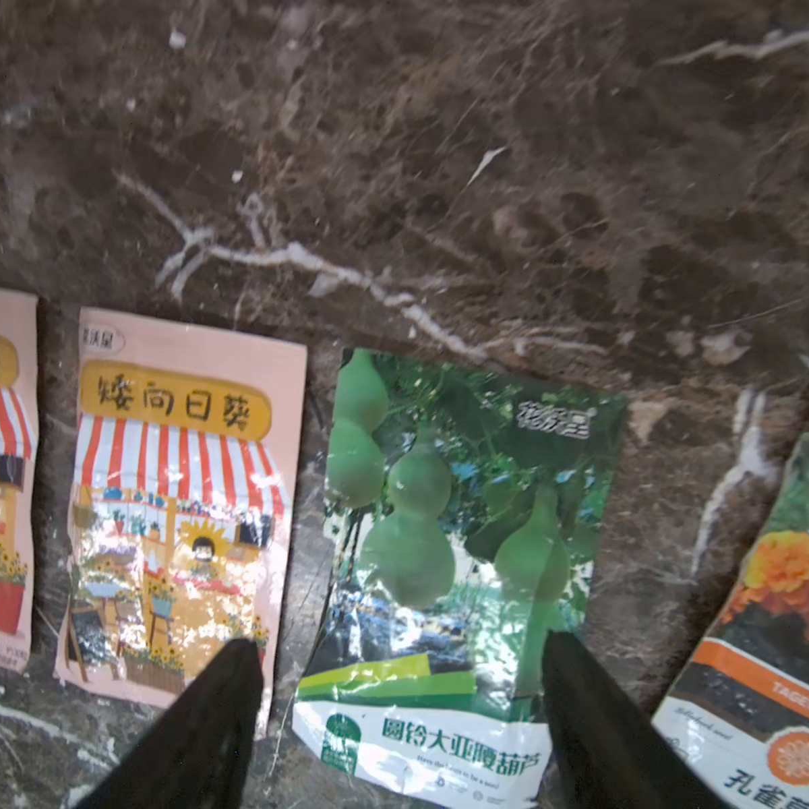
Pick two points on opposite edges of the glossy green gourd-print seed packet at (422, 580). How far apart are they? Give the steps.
Physical span ≈ 10.3 cm
Opposite edges: (335, 565), (584, 609)
Span in pixels = √((584 − 335)² + (609 − 565)²) = 253 px
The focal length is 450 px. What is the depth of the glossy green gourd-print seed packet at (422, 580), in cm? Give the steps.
Depth = focal length × physical span / span in pixels = 450 × 10.3 / 253 = 18.3 cm
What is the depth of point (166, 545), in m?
0.206
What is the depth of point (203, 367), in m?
0.193
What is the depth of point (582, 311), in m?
0.175
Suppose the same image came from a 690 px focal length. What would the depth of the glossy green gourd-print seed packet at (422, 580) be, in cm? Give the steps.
Depth = focal length × physical span / span in pixels = 690 × 10.3 / 253 = 28.1 cm
